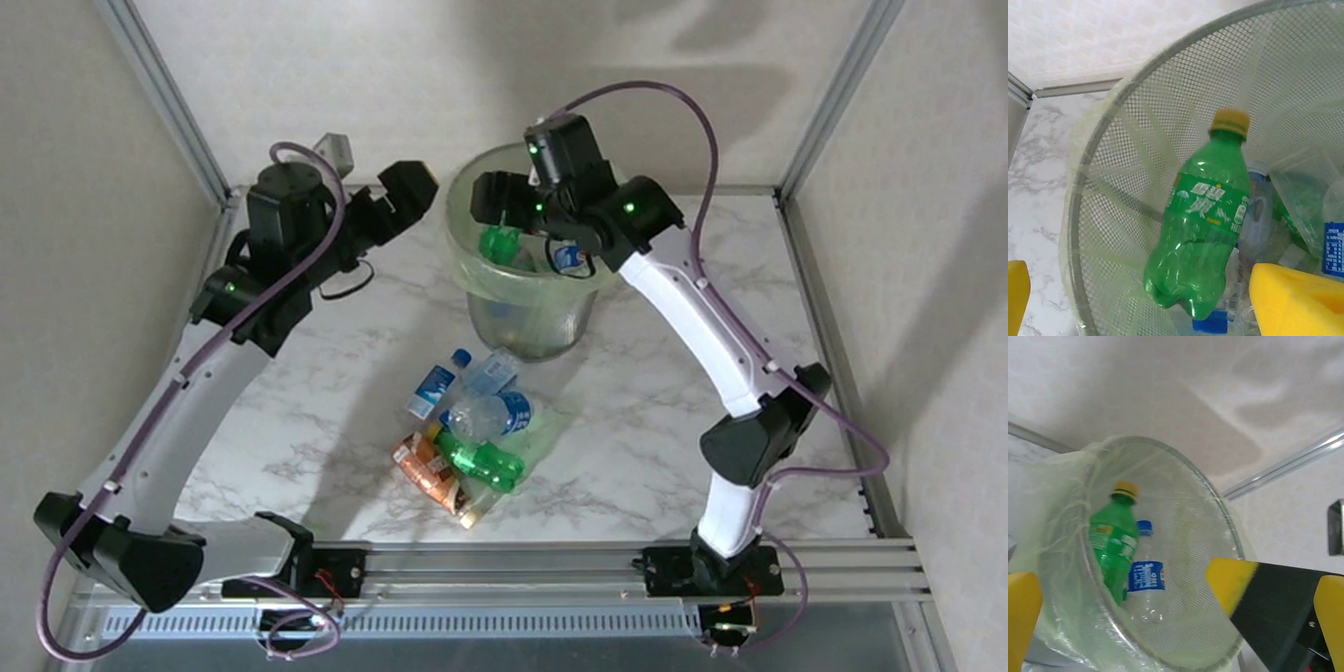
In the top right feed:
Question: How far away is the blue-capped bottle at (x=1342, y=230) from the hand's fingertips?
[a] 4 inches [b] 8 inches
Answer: b

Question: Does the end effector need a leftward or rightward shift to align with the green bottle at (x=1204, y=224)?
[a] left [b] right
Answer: b

